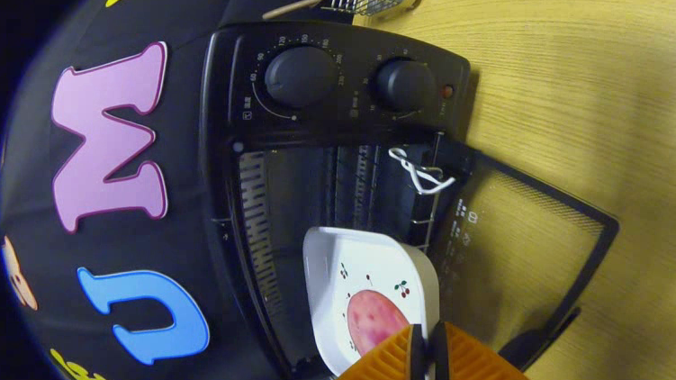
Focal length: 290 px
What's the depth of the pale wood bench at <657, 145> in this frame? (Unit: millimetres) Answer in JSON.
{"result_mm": 85}
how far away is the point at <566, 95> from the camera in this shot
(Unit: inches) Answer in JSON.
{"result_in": 5.4}
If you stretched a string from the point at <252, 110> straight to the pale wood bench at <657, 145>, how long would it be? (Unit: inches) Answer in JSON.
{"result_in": 8.9}
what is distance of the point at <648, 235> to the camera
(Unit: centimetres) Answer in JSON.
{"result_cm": 9.4}
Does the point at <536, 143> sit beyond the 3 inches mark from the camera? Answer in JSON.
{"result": true}
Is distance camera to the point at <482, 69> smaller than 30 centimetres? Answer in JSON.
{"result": true}
